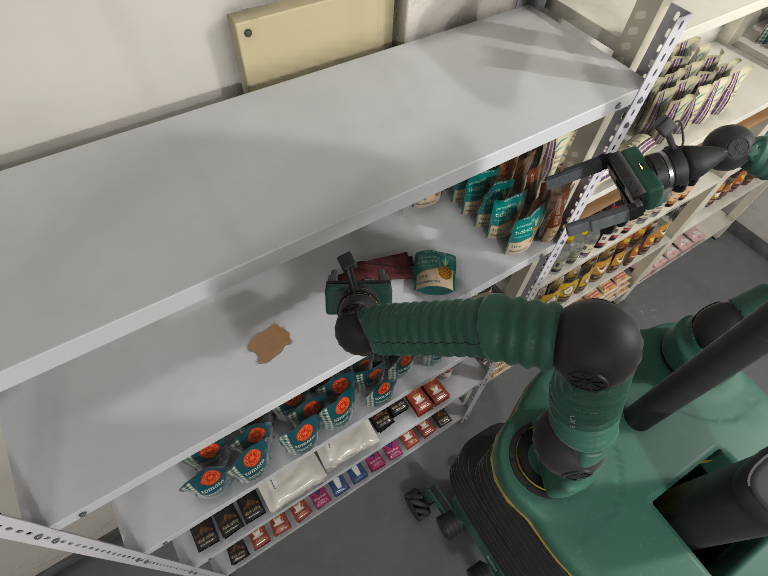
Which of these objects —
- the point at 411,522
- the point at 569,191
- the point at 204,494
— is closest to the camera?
the point at 569,191

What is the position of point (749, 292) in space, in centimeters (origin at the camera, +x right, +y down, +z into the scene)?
(64.6, 0.8, 84.3)

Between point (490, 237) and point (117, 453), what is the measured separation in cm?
87.2

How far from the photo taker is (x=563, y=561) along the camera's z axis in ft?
2.511

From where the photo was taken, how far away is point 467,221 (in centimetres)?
115.6

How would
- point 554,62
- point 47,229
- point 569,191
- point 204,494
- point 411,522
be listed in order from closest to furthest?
point 47,229 < point 554,62 < point 569,191 < point 204,494 < point 411,522

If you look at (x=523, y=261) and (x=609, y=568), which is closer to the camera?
(x=609, y=568)

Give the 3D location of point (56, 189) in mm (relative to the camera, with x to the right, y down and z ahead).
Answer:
(-419, -126, 610)

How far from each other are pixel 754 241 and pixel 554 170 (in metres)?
2.443

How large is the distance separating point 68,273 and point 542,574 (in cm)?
127.2

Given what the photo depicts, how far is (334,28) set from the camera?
0.786m

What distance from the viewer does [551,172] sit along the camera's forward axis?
3.960 ft

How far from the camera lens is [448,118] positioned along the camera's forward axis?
2.386ft

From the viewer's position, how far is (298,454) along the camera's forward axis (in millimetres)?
1219

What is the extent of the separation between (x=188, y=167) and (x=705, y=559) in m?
1.179

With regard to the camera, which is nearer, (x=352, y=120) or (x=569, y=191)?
(x=352, y=120)

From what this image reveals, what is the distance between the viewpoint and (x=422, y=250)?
3.608 ft

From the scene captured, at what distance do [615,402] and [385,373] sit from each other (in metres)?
0.873

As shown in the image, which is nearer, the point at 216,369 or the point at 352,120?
the point at 352,120

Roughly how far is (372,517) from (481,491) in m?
0.768

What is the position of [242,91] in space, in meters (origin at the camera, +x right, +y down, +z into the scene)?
(-0.241, -0.335, 0.813)

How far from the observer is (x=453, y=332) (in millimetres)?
541

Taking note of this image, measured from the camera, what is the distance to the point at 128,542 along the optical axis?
1.096 metres
